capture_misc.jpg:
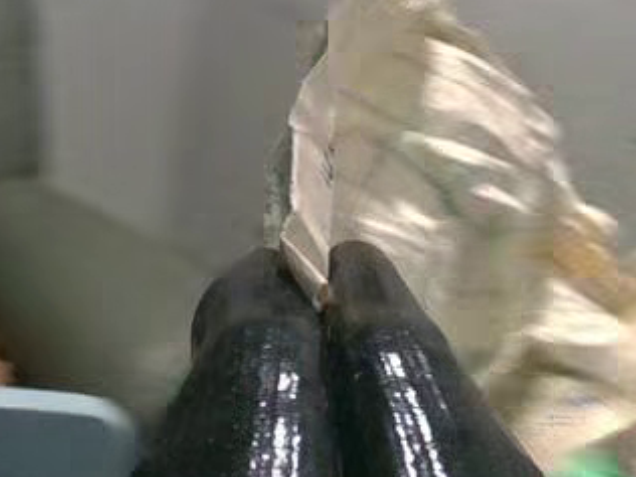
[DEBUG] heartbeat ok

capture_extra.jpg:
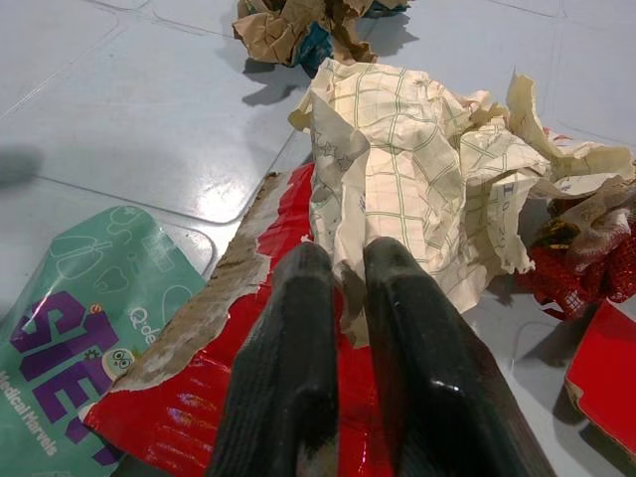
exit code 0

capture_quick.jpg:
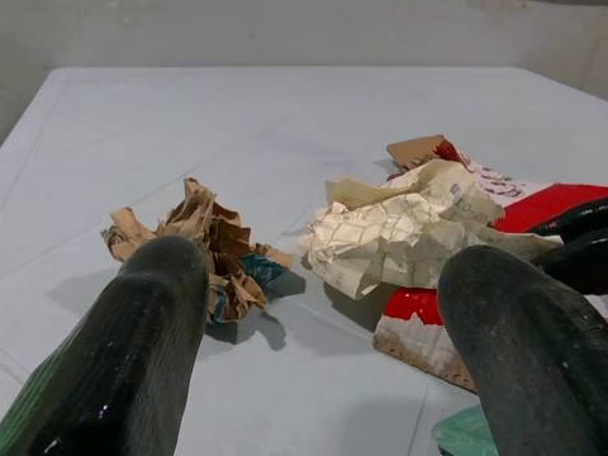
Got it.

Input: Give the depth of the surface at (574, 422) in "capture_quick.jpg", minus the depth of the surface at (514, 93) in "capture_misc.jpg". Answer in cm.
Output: -10.2 centimetres
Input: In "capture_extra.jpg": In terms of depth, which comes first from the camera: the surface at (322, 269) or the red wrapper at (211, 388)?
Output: the surface at (322, 269)
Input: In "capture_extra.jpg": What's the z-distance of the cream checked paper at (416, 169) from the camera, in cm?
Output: 14.3 centimetres
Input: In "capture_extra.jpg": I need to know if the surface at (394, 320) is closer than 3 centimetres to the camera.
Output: no
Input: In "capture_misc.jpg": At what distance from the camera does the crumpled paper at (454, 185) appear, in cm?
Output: 15.4 centimetres
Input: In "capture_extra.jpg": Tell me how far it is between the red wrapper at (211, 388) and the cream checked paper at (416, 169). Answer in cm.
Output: 9.7 centimetres
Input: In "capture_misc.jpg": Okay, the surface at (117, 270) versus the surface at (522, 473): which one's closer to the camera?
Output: the surface at (522, 473)
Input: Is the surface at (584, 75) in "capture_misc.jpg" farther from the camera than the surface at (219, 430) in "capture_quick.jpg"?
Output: yes
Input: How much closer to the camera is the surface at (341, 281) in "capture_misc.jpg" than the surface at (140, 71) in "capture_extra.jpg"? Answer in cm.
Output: 10.8 centimetres
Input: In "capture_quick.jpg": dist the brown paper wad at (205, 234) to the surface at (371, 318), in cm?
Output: 9.2 centimetres
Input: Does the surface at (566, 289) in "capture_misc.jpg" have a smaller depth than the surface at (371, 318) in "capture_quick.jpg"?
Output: yes
